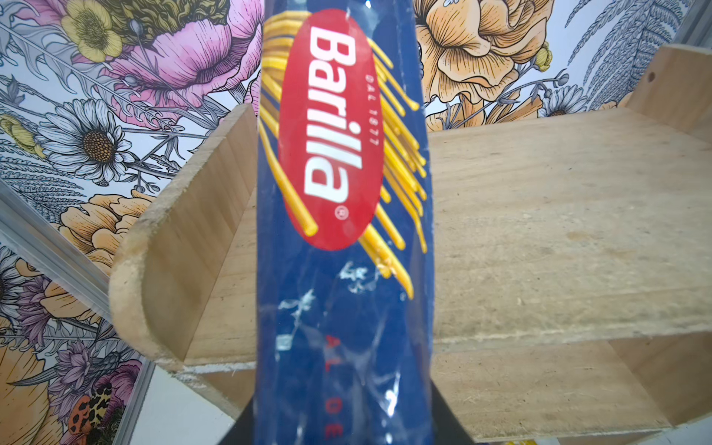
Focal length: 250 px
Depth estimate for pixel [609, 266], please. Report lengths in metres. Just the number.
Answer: 0.132
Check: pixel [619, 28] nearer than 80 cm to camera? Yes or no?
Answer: Yes.
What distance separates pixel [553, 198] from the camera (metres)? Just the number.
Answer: 0.173
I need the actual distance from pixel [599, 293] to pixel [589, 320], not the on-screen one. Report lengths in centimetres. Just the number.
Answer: 1.8
